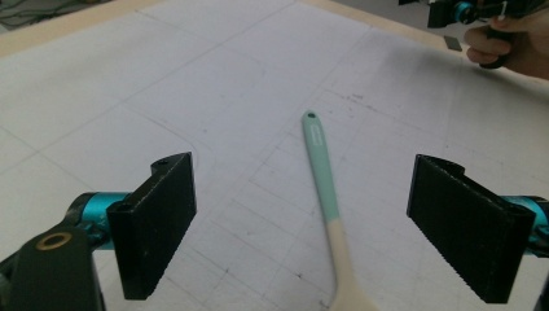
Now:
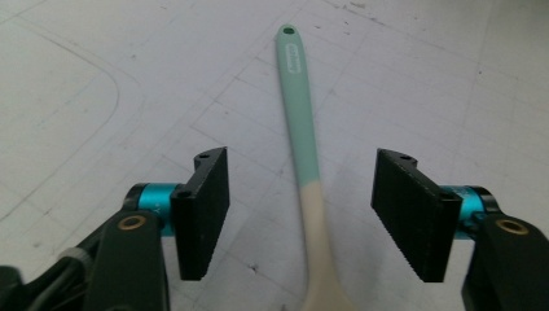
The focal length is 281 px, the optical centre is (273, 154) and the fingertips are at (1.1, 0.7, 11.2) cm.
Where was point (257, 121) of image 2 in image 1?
[293, 177]
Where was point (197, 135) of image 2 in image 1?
[254, 186]
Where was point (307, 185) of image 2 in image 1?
[331, 221]
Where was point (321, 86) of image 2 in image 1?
[336, 154]
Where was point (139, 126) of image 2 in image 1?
[214, 179]
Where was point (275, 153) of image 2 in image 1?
[307, 200]
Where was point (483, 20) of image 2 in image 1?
[447, 108]
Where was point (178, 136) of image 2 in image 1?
[241, 187]
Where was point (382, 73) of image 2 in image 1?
[378, 146]
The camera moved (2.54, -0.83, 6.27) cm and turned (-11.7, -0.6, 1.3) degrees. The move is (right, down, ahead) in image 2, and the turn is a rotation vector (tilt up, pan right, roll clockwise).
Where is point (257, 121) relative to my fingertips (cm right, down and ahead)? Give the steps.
Match in image 1: (293, 177)
Lens distortion: small
Corrected for the turn = (293, 177) rotated by (11.7, 0.6, -1.3) degrees = (296, 119)
Disparity in x = 296 - 257 = 39 px
Pixels from centre = 296 - 273 = 23 px
Depth = (focal length × move right - pixels from centre × move ahead) / disparity = (281 × 2.54 - 23 × 6.27) / 39 = (713.74 - 144.21) / 39 = 569.53 / 39 = 14.6 cm
Right of the camera = (x - centre x) × depth / focal length = (257 - 273) × 14.6 / 281 = -0.8 cm
Down from the camera = (y - centre y) × depth / focal length = (121 - 154) × 14.6 / 281 = -1.7 cm
Offset = (right, down, depth) - fingertips = (-0.8, -1.7, 14.6) - (1.1, 0.7, 11.2) = (-1.9, -2.4, 3.4) cm
Would the fingertips close on that exact spot? no
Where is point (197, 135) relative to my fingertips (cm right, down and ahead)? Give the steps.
Match in image 1: (254, 186)
Lens distortion: small
Corrected for the turn = (254, 186) rotated by (11.7, 0.6, -1.3) degrees = (257, 129)
Disparity in x = 257 - 197 = 60 px
Pixels from centre = 257 - 273 = -16 px
Depth = (focal length × move right - pixels from centre × move ahead) / disparity = (281 × 2.54 - (-16) × 6.27) / 60 = (713.74 - (-100.32)) / 60 = 814.06 / 60 = 13.6 cm
Right of the camera = (x - centre x) × depth / focal length = (197 - 273) × 13.6 / 281 = -3.7 cm
Down from the camera = (y - centre y) × depth / focal length = (135 - 154) × 13.6 / 281 = -0.9 cm
Offset = (right, down, depth) - fingertips = (-3.7, -0.9, 13.6) - (1.1, 0.7, 11.2) = (-4.8, -1.6, 2.4) cm
Would the fingertips close on that exact spot? no
